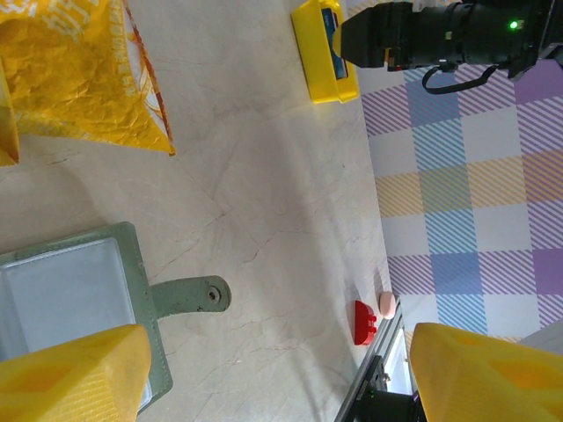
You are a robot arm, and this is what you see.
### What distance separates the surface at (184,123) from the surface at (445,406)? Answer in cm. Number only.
22.7

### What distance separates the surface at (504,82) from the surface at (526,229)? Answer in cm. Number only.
26.7

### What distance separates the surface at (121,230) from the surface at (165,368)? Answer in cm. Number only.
8.7

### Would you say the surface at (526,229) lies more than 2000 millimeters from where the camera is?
No

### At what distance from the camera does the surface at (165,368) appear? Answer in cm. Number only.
20.3

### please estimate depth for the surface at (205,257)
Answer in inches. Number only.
9.9

